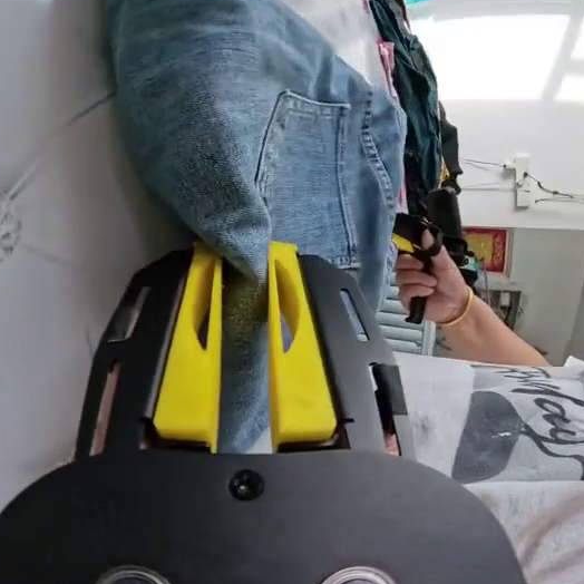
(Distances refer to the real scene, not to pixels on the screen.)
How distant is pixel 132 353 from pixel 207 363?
2.0 centimetres

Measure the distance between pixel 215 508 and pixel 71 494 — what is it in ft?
0.089

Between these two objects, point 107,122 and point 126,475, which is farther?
point 107,122

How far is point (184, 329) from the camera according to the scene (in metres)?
0.083

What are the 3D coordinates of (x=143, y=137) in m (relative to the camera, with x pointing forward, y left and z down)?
(0.086, 0.048, -0.050)

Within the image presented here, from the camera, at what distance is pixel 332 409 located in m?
0.072

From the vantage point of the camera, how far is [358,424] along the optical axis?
0.069 metres

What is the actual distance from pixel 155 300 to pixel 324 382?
0.175 ft

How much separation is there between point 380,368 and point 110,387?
6.9cm

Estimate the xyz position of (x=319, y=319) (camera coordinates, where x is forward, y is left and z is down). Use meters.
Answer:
(0.092, -0.008, 0.008)

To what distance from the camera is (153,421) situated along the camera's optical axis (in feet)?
0.209

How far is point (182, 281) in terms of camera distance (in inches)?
3.76

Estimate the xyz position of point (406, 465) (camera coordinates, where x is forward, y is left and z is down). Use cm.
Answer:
(5.7, -2.3, 3.5)

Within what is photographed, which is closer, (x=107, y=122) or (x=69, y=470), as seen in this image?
(x=69, y=470)

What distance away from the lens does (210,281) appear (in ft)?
0.338

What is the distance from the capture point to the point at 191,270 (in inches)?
3.91

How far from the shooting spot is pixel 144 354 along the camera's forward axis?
0.074 metres

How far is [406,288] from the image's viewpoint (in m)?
0.416

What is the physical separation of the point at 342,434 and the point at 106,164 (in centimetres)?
10.4
